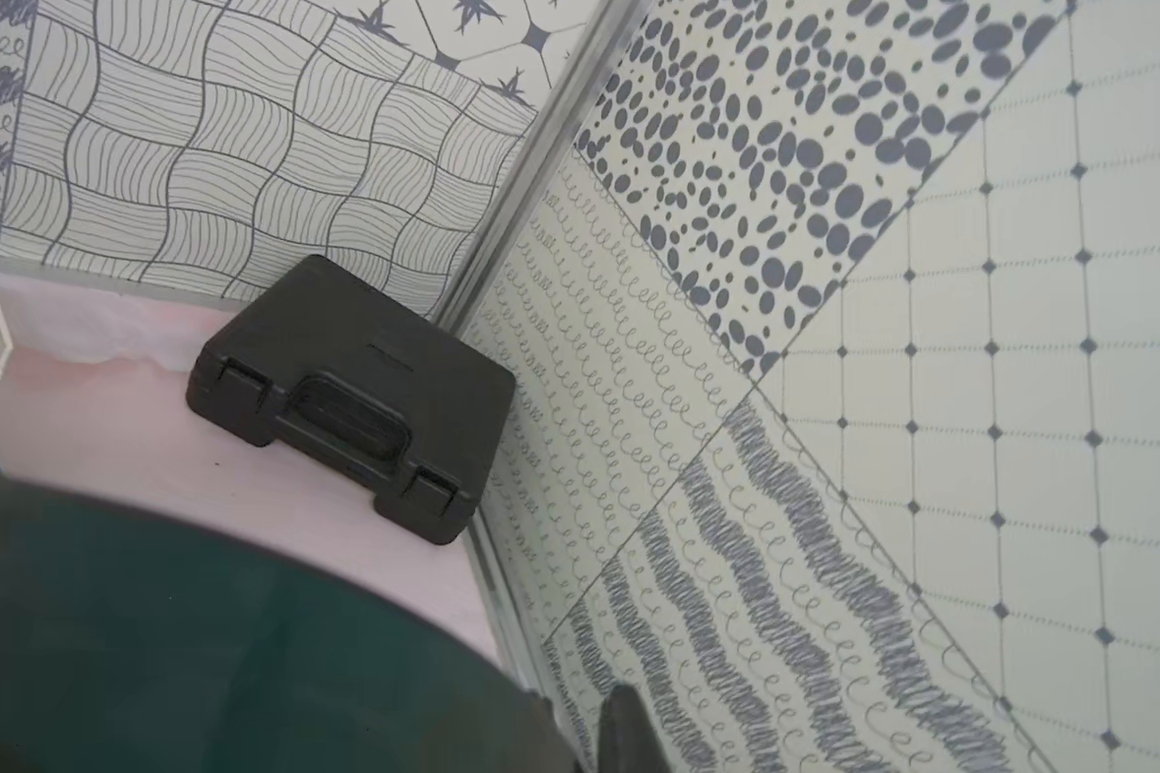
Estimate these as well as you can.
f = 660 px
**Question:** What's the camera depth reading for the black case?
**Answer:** The camera is 52.4 centimeters from the black case.

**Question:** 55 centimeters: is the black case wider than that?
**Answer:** No.

